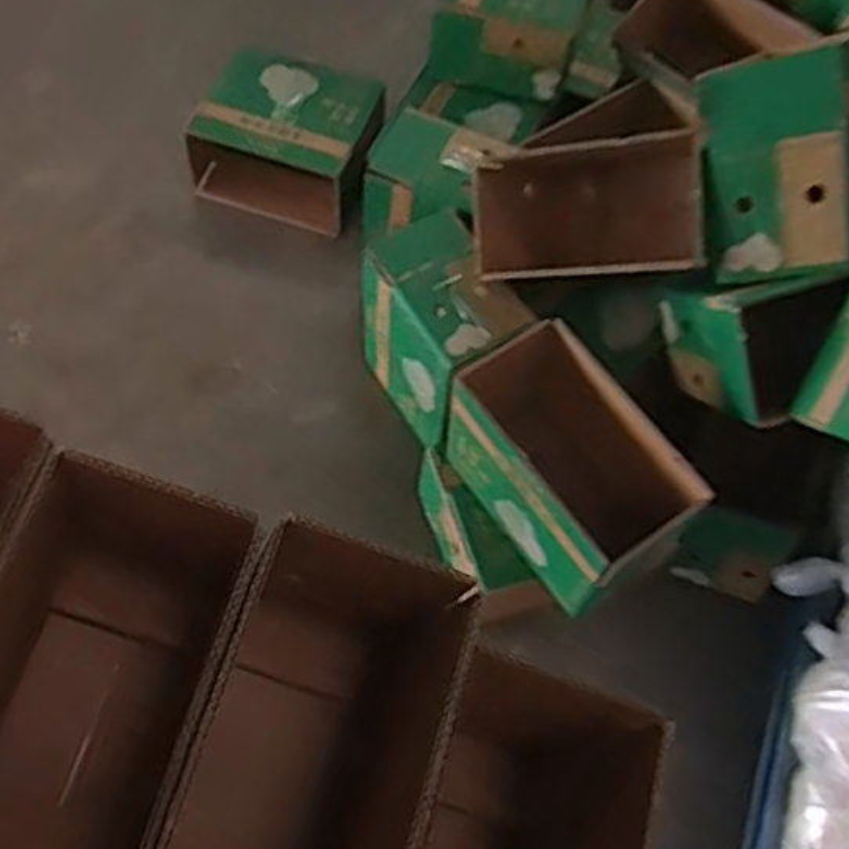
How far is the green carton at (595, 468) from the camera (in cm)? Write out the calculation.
Opposite edges: (485, 354), (650, 566)
Actual span ≈ 31.2 cm
Apparent span = √((650 − 485)² + (566 − 354)²) = 269 px
Focal length ≈ 950 px
Distance from the camera = focal length × actual span ÷ apparent span = 950 × 31.2 ÷ 269 = 110.2 cm
